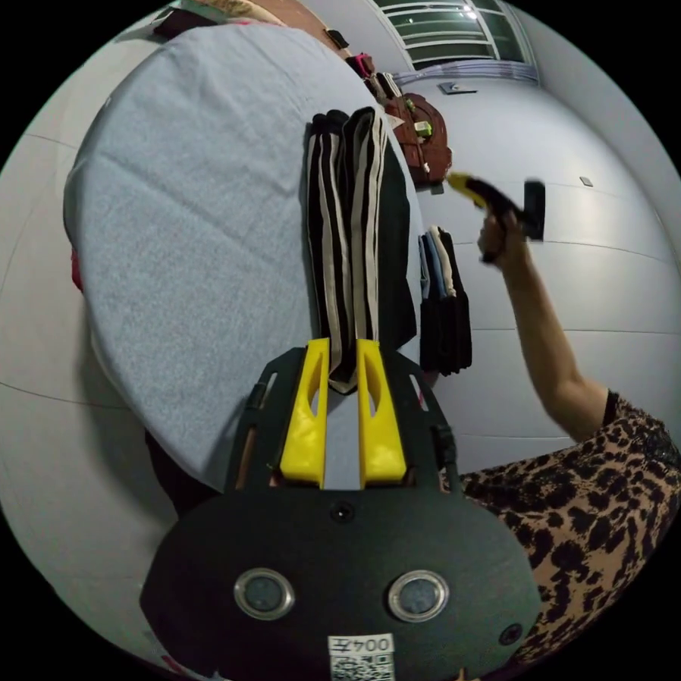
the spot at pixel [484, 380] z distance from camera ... 98.7 centimetres
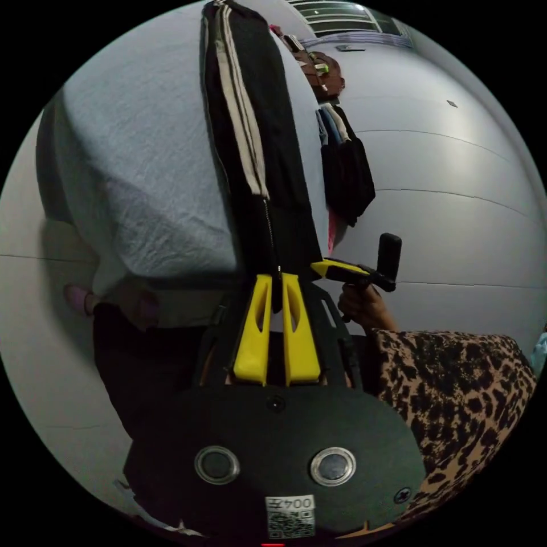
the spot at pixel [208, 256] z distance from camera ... 14.4 centimetres
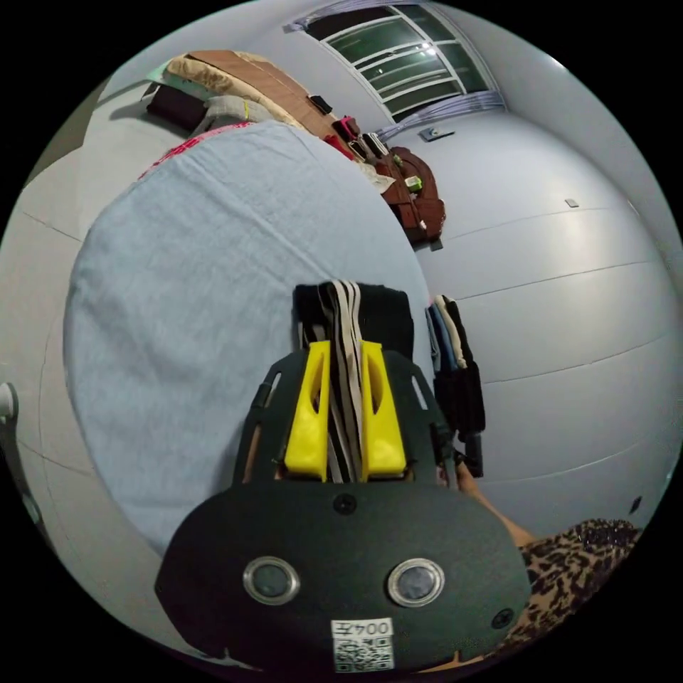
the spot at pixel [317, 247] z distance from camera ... 28.0 centimetres
